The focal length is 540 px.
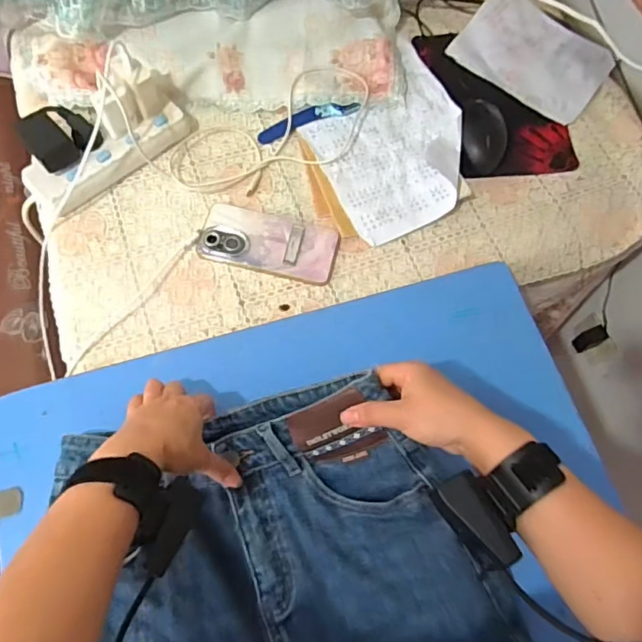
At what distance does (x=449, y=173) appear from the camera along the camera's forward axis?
0.690 meters

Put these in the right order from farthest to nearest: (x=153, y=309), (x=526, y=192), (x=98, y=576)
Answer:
(x=526, y=192), (x=153, y=309), (x=98, y=576)

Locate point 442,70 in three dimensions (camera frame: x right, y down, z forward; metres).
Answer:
(0.174, -0.359, 0.772)

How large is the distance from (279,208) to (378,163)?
14.7 centimetres

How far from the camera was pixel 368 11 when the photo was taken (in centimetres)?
76.0

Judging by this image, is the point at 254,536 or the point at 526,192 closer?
the point at 254,536

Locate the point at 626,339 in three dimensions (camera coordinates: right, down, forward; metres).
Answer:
(0.537, 0.033, 0.946)

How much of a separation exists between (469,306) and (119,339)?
0.408 meters

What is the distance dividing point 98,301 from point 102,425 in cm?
14.7

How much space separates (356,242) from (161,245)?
24.0 centimetres

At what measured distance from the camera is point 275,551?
0.495 metres

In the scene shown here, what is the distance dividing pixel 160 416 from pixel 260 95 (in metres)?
0.487

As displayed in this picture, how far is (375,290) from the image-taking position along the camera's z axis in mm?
651

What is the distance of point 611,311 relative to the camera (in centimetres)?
95.6

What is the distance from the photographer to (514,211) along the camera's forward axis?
70.8 cm

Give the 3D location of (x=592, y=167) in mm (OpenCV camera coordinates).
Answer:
(374, -211, 739)

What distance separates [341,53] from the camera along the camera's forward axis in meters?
0.748

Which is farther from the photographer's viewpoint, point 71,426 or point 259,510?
point 71,426

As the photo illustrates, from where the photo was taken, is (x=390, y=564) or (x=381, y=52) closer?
(x=390, y=564)

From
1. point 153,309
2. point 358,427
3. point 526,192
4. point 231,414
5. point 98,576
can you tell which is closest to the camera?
point 98,576

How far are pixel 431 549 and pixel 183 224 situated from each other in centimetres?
46.2

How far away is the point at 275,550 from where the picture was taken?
0.495m

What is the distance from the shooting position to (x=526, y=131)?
2.454ft
